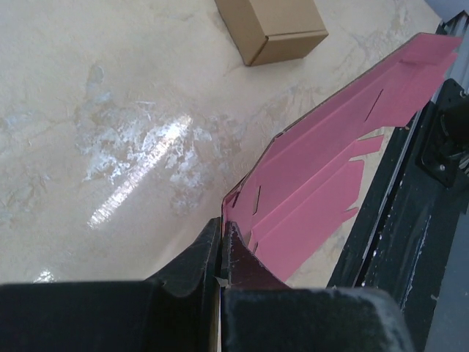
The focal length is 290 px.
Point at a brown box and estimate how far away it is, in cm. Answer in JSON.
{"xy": [272, 31], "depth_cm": 30.7}
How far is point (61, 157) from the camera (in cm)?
25.1
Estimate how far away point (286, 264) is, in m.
0.287
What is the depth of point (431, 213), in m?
0.400
